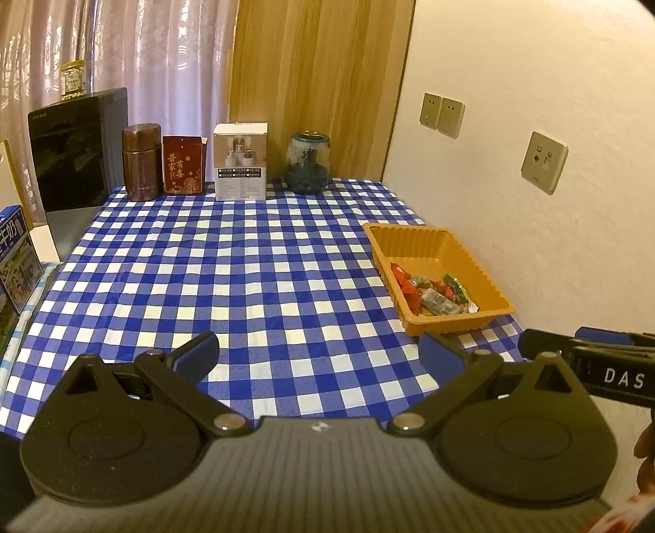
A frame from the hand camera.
depth of the point at (372, 335)
Measure in m. Return JSON.
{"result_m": 0.441}
distance camera the point at (372, 198)
Measure in m. Return JSON.
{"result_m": 0.862}
Can you tell me whether the point at (254, 122) or the point at (466, 238) is closer to the camera? Return JSON.
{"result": "point at (466, 238)"}
camera to the point at (159, 187) distance pls
Measure in m. Return JSON.
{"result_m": 0.725}
Please report the distance between the lens and the point at (331, 44). Measure in m. Return JSON.
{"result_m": 0.691}
Camera distance of the point at (538, 185)? Measure in m. Return JSON.
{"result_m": 0.423}
Any idea how far the point at (331, 44) is from the point at (159, 187)? Measure in m. Return JSON.
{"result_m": 0.612}
Taking depth into account, what's the distance between the point at (466, 238) and the point at (538, 185)? Measure in m. Return JSON.
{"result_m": 0.229}
